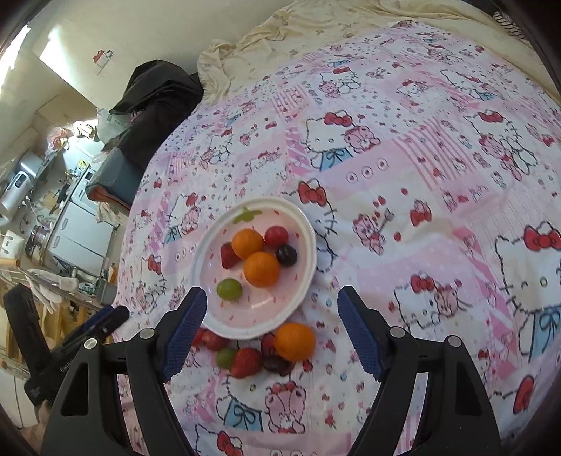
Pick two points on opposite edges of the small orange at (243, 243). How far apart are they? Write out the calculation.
True size ≈ 4.1 cm
Opposite edges: (233, 249), (261, 235)
Size in pixels = √((261 − 233)² + (249 − 235)²) = 31 px
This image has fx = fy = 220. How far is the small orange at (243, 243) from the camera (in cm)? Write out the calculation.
Distance from the camera = focal length × true size ÷ size in pixels = 220 × 4.1 ÷ 31 = 29.1 cm
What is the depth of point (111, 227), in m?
2.241
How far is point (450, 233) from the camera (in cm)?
16.2
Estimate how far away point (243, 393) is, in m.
0.191
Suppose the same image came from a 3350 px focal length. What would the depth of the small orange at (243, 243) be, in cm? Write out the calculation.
Distance from the camera = focal length × true size ÷ size in pixels = 3350 × 4.1 ÷ 31 = 443.1 cm
